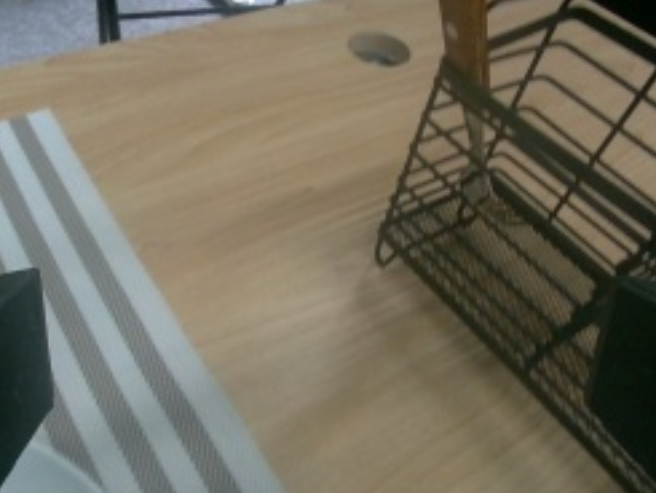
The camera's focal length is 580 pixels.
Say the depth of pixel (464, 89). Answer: 8.5 inches
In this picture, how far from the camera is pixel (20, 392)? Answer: 3.0 inches
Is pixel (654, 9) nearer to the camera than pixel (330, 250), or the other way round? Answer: Pixel (330, 250)
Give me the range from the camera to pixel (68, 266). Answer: 10.9 inches
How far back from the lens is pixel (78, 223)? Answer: 11.7 inches
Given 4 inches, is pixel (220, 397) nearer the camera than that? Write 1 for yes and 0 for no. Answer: 0
